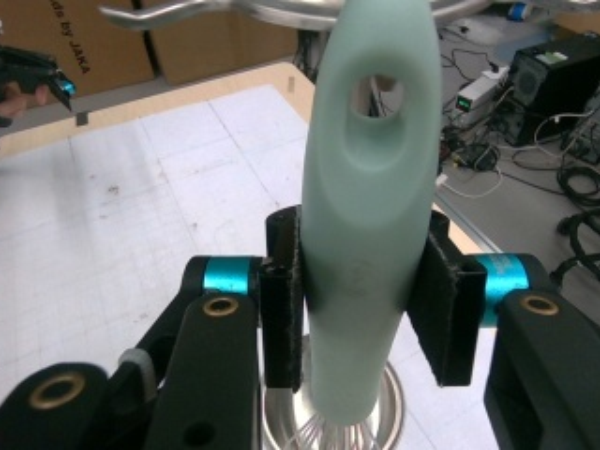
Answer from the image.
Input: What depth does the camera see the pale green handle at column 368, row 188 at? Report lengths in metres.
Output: 0.072 metres.
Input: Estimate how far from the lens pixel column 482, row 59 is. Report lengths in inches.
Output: 85.0 inches.
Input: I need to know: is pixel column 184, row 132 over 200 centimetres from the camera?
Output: No.
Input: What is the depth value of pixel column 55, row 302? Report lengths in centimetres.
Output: 49.5 centimetres.
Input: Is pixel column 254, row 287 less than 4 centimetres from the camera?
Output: No.
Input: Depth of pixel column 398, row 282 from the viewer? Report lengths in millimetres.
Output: 86 millimetres.
